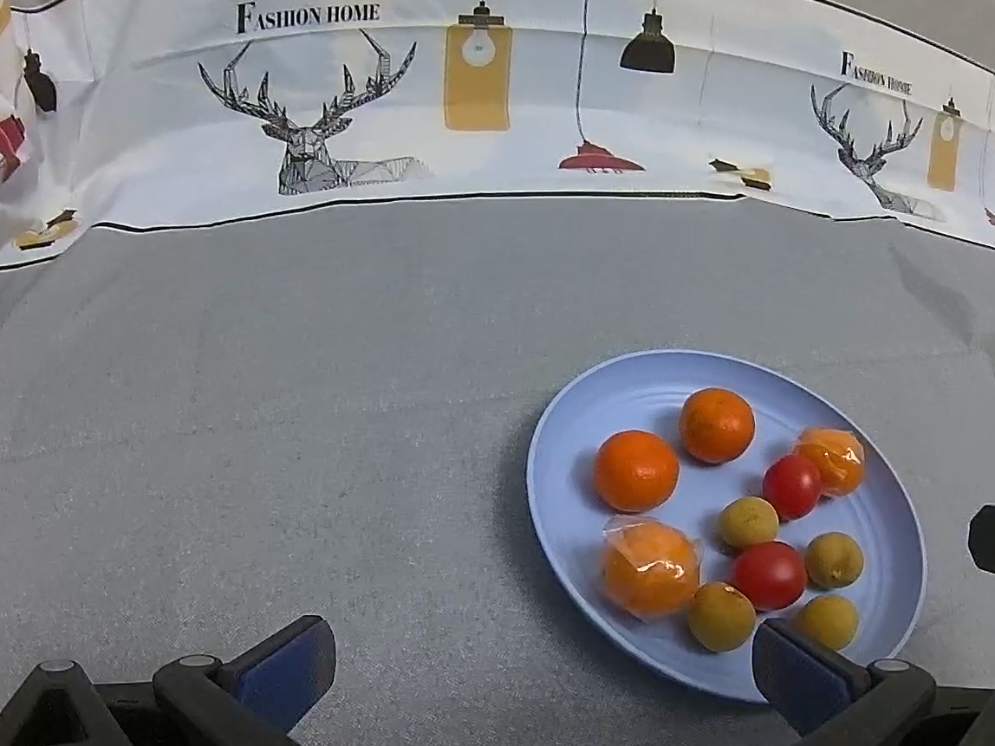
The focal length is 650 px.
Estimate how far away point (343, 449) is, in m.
0.305
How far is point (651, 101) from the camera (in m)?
0.576
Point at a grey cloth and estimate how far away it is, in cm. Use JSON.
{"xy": [148, 449], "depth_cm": 28.0}
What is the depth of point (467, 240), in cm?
43.3
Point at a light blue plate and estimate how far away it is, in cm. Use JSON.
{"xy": [634, 391], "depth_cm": 34.3}
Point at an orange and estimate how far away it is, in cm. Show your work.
Pixel: (634, 464)
Edges: (593, 471), (679, 471)
Apparent size = 679 - 593 = 86 px
True size ≈ 4.0 cm
Depth = focal length · true size / apparent size = 650 · 4.0 / 86 = 30.2 cm
